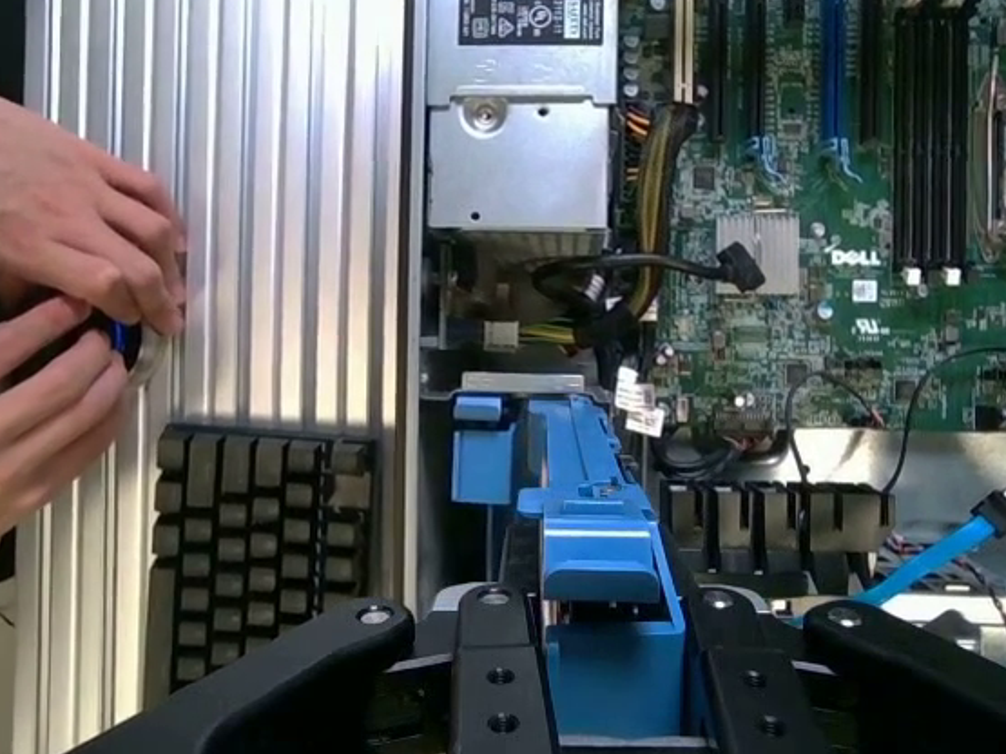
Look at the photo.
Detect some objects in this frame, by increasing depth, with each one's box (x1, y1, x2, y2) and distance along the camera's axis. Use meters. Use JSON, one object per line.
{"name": "black power cable", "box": [531, 252, 725, 295], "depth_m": 0.335}
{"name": "black RAM slot", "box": [950, 4, 975, 268], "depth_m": 0.382}
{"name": "black RAM slot", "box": [912, 7, 933, 268], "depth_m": 0.383}
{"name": "black RAM slot", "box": [930, 11, 955, 266], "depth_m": 0.383}
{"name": "black RAM slot", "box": [892, 11, 915, 268], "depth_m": 0.383}
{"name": "black keyboard", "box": [145, 426, 373, 705], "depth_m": 0.391}

